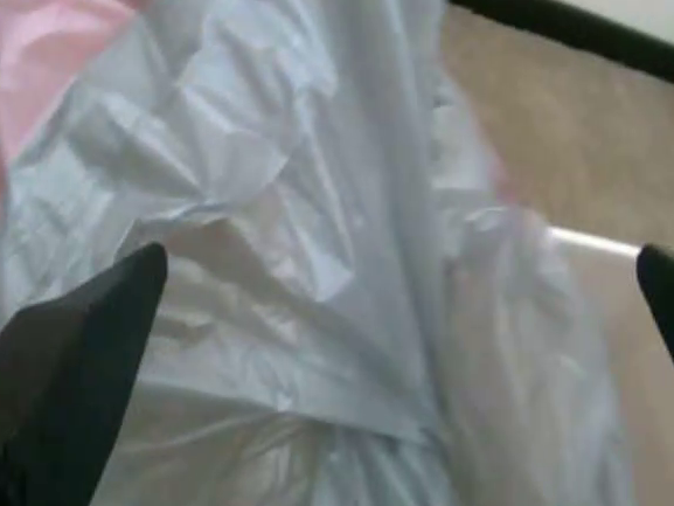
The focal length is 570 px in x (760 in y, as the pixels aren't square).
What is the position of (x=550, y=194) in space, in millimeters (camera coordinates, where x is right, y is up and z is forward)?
(276, 57, 733)

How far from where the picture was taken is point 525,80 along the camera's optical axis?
0.82m

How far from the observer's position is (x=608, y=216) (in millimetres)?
755

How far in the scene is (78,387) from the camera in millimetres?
90

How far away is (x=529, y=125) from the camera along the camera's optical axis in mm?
782

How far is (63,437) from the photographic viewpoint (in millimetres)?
85

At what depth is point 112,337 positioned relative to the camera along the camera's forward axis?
0.10 m

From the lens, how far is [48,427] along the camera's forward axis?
0.08 m

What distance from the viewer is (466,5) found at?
0.83m

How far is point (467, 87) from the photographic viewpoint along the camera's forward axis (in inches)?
30.32
